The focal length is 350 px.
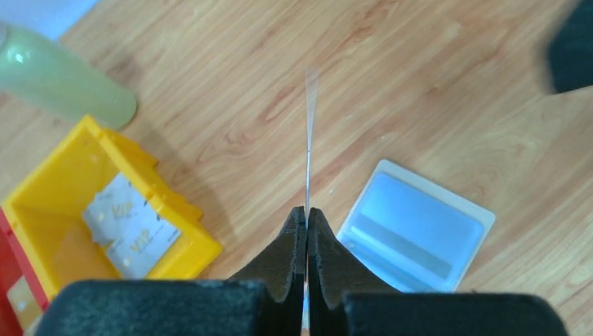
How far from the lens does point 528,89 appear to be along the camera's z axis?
0.297 metres

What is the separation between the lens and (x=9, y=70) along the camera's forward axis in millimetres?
321

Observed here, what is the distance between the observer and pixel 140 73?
453 millimetres

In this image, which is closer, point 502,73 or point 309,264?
point 309,264

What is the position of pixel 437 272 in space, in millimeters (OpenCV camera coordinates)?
(110, 82, 269)

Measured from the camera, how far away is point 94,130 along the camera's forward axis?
334mm

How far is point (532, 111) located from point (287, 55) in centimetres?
24.3

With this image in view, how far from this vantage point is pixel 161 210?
28.7cm

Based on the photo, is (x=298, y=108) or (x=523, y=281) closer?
(x=523, y=281)

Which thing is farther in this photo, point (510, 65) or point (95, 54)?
point (95, 54)

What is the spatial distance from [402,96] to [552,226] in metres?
0.164

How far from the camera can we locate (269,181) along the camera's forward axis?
0.349 meters

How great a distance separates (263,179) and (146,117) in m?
0.178

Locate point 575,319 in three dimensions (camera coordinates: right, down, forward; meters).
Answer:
(0.198, 0.107, 0.238)

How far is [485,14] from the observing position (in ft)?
1.081

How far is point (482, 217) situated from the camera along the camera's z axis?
0.894 ft

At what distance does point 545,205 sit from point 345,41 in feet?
0.788

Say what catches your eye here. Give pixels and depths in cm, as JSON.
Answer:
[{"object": "wooden table", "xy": [448, 73], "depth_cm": 32.4}, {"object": "silvery card", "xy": [128, 224], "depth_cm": 37.7}]
